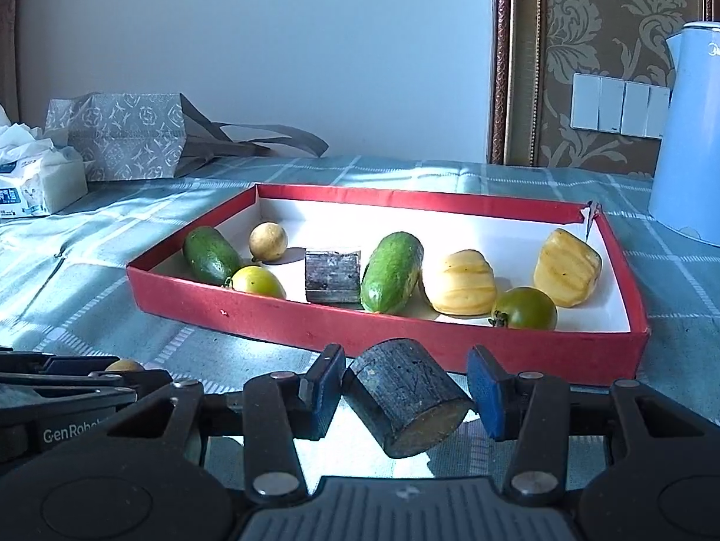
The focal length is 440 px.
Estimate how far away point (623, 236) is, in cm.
39.1
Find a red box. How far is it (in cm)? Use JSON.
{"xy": [506, 229], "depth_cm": 36.8}
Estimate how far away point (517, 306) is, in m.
0.23
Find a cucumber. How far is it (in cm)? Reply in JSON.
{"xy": [392, 274], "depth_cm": 25.8}
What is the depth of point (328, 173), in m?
0.56
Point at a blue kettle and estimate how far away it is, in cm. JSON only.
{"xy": [719, 184], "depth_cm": 36.3}
